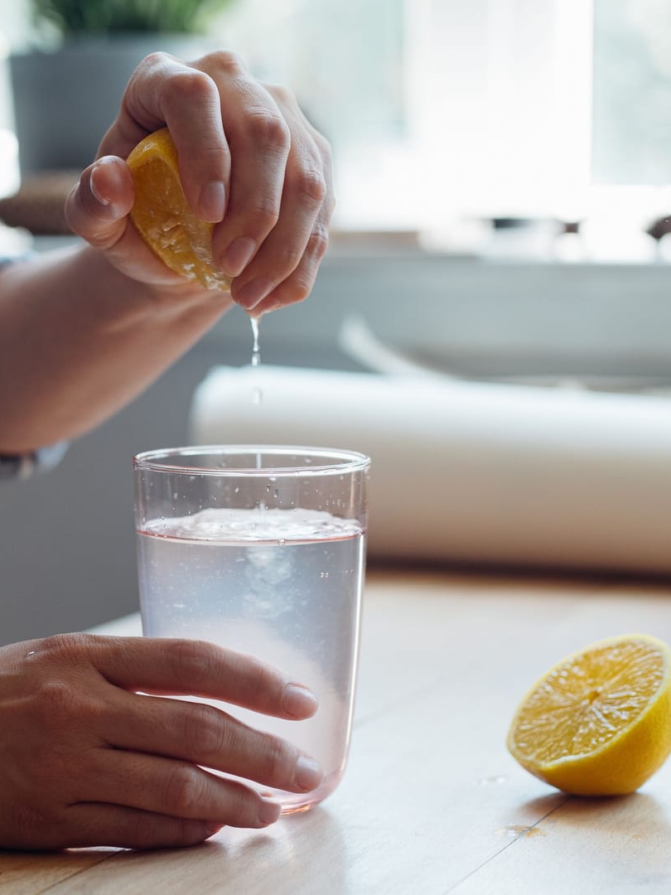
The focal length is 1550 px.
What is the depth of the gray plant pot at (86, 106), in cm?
203.5
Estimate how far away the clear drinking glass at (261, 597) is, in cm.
71.1
